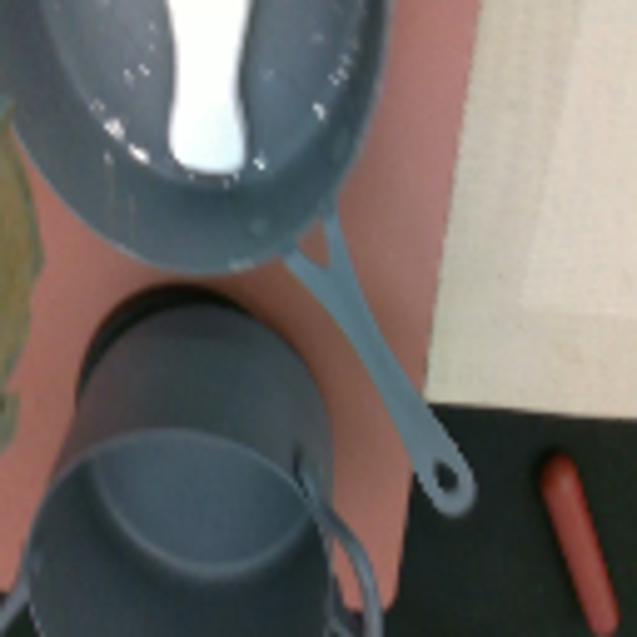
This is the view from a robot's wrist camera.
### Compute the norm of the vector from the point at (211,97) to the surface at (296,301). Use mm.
69

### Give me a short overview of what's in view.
Grey-blue toy-like cookware, a pan and a deep pot, sits on a pinkish surface, and the pan has a white object in it. There is a cream-coloured cloth or mat to the right, with a reddish stick-shaped object on a black surface below it. Part of something greenish-brown shows at the left edge.

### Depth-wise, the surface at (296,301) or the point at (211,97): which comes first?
point at (211,97)

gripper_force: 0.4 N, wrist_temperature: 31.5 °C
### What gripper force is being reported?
The reported gripper force is 0.4 N.

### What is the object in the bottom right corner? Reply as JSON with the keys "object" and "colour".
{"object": "stick-shaped object with rounded ends", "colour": "red"}

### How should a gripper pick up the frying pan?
Grip it firmly by its long handle and keep it level so that what's inside doesn't slide out.

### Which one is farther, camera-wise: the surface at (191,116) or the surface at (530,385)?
surface at (530,385)

